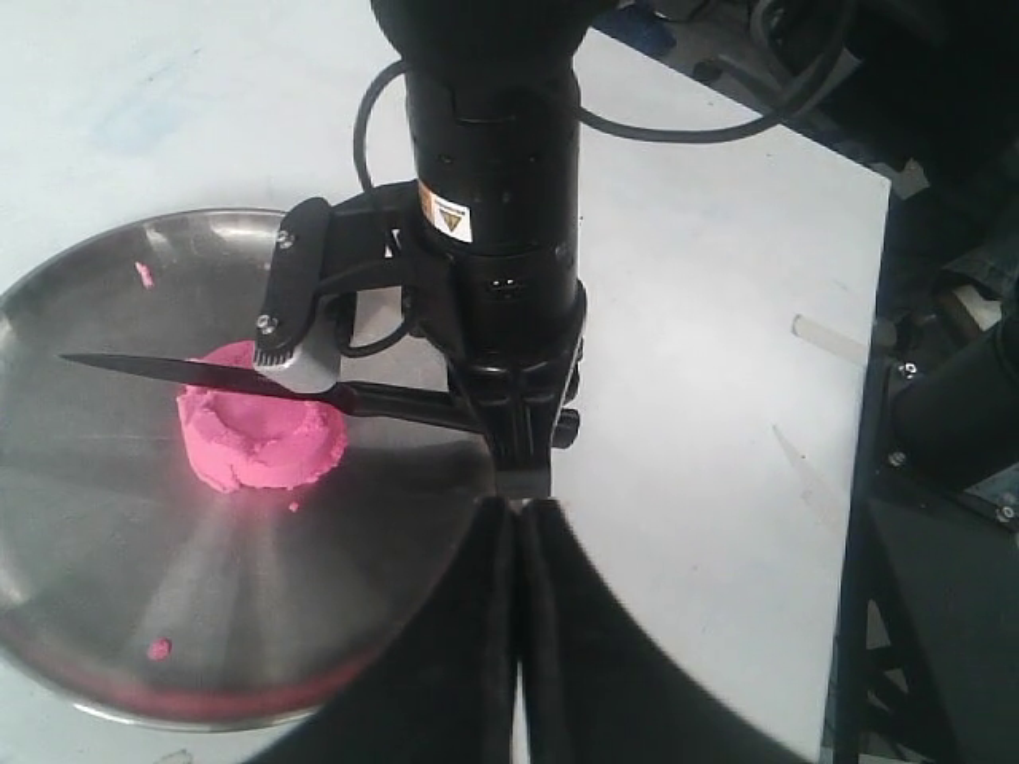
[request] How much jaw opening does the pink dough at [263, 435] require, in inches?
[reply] 1.6 in
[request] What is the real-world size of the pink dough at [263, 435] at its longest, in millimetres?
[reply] 70 mm
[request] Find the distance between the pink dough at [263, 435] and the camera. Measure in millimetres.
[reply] 347 mm
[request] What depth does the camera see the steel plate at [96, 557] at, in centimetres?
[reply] 32.8 cm
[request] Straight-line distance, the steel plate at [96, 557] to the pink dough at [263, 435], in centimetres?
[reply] 8.1 cm
